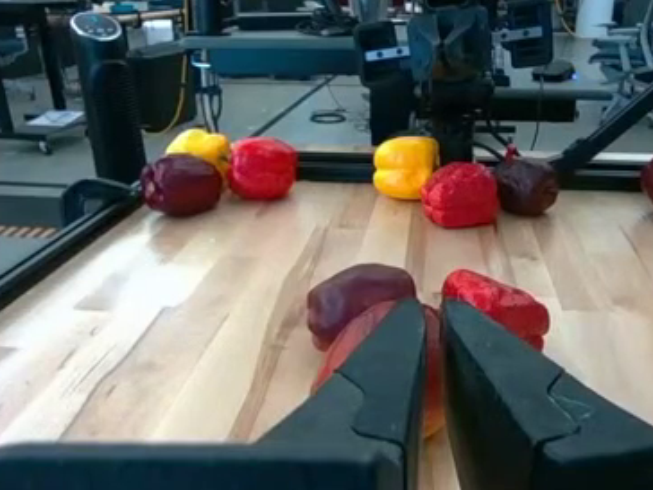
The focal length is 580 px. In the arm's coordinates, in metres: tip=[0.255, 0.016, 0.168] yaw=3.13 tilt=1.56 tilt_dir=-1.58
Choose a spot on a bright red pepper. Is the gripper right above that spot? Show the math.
Bright red pepper: pixel (492, 297)
Spot straight below the gripper: below the picture
Gap right in the picture ≈ 0.061 m
Gap up in the picture ≈ 0.234 m
Picture right, in the arm's axes = (cos(yaw), sin(yaw)) = (cos(3.13), sin(3.13)) = (-1.000, 0.012)
Picture up, in the arm's axes = (-sin(yaw), cos(yaw)) = (-0.012, -1.000)
Move = gap right * picture right + gap up * picture up = 0.061 * (-1.000, 0.012) + 0.234 * (-0.012, -1.000) = (-0.064, -0.233) m
Target = tip + move = (0.255, 0.016) + (-0.064, -0.233) = (0.191, -0.217) m
Distance to move = sqrt((-0.064)^2 + (-0.233)^2) = 0.242 m
Lined up (within 0.02 m)? 0.242 >= 0.02, so no
